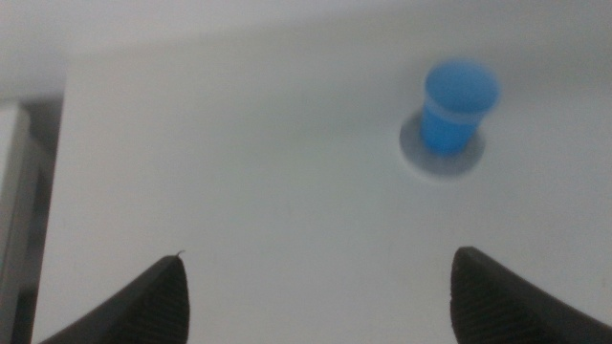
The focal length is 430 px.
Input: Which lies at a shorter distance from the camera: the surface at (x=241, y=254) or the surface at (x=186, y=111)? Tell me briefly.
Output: Closer: the surface at (x=241, y=254)
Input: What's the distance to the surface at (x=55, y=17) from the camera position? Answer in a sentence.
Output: I'd estimate 0.500 m.
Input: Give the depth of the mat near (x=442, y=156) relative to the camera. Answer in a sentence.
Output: The depth is 0.455 m.
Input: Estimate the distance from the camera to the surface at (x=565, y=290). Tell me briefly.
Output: Approximately 0.381 m.
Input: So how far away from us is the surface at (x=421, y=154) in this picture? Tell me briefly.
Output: Looks like 0.460 m.
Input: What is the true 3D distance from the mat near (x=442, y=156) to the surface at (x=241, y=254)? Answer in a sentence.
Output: The distance is about 0.230 m.
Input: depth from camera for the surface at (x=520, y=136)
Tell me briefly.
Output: Roughly 0.463 m from the viewpoint.
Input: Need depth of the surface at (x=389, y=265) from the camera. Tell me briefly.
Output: 0.404 m.
